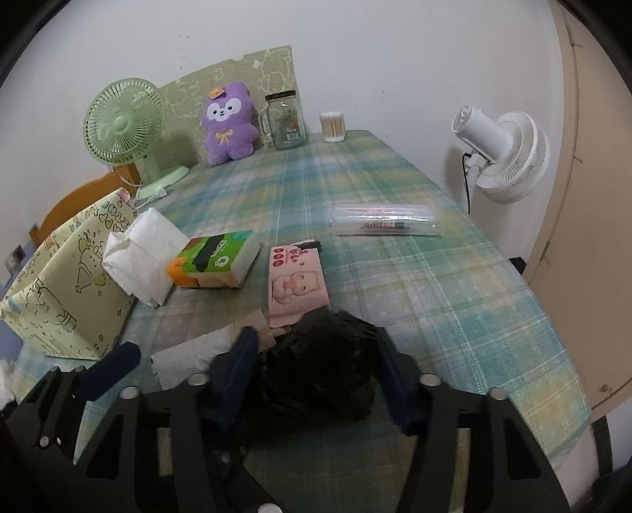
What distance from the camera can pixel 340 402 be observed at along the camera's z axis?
0.092 metres

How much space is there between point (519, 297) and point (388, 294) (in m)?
0.106

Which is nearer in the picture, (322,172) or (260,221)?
(260,221)

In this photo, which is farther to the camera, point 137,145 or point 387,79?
point 387,79

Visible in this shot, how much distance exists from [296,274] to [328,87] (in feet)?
1.928

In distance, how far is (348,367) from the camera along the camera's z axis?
92 millimetres

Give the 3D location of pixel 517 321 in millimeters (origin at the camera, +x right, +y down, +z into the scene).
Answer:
(139, 34, 121)

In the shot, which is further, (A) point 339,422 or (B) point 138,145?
(B) point 138,145

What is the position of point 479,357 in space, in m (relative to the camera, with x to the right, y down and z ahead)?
(0.098, 0.051, 0.113)

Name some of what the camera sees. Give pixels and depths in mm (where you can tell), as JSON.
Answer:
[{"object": "green fan", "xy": [126, 122]}, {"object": "yellow patterned box", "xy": [67, 284]}, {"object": "glass jar", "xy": [286, 118]}, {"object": "crumpled black bag", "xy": [320, 367], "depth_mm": 92}, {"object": "table", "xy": [454, 300], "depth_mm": 146}, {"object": "purple plush toy", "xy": [229, 122], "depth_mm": 472}]

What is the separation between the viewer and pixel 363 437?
97 millimetres

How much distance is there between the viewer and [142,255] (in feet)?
0.570

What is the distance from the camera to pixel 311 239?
0.220 meters

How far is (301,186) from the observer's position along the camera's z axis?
32.1 centimetres

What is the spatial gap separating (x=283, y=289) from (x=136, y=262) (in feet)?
0.431

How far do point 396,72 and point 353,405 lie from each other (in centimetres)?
73.7

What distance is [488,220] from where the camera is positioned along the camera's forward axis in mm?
802

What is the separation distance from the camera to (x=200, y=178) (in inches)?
18.84
